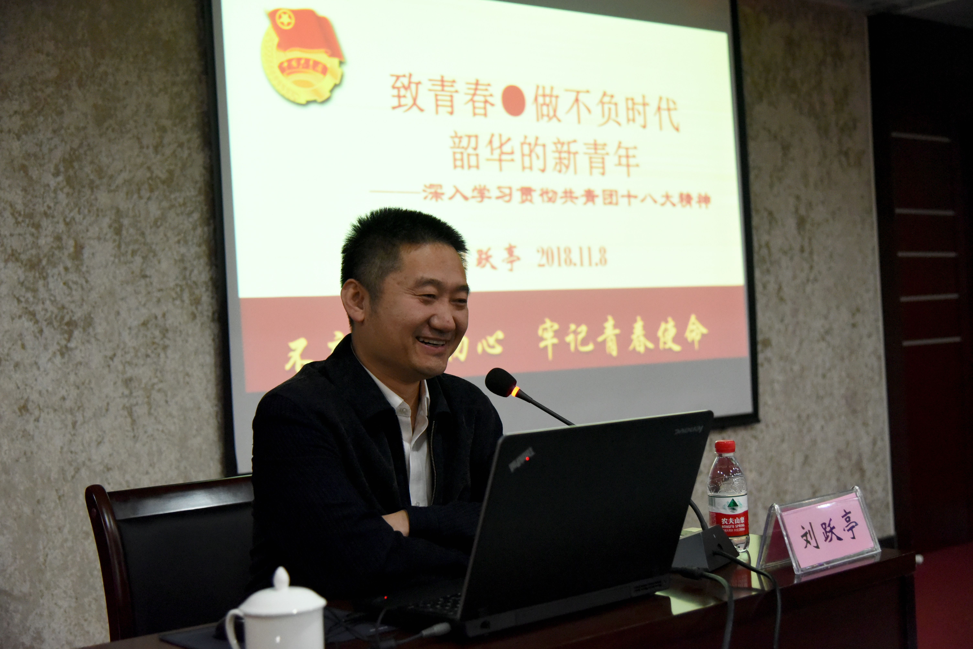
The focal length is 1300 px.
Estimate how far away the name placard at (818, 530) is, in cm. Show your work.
Edge pixels: (756, 565), (877, 539)
True size: about 18.3 cm
Size in pixels = sqrt((877 - 756)^2 + (565 - 539)^2) = 124 px
Distance from the camera = focal length * true size / size in pixels = 1300 * 18.3 / 124 = 191.9 cm
